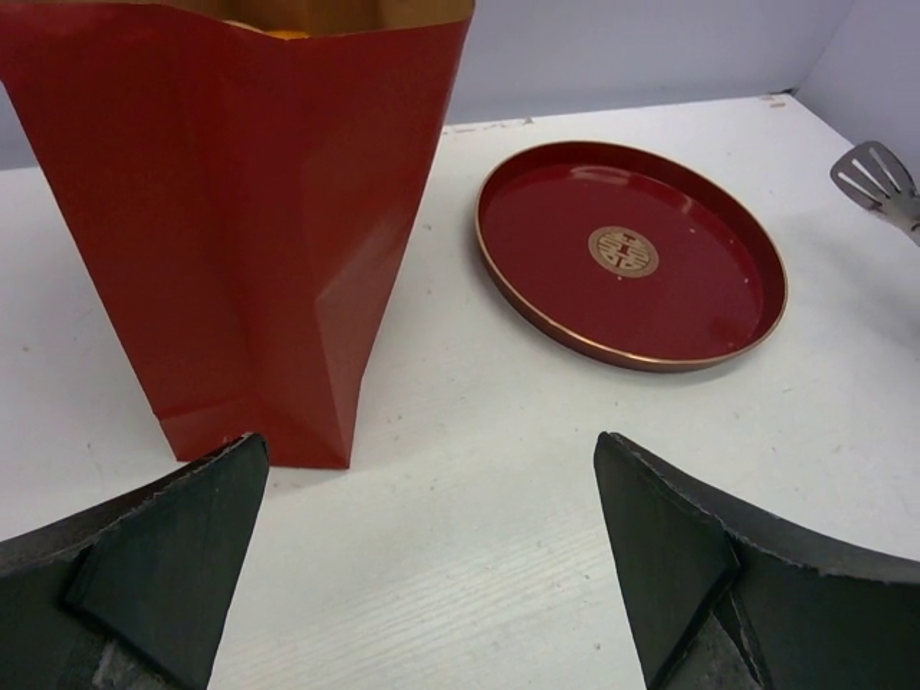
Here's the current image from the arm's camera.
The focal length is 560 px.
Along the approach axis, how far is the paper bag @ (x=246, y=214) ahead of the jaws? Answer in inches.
4.7 inches

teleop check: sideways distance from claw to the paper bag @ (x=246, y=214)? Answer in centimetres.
8.5 centimetres left

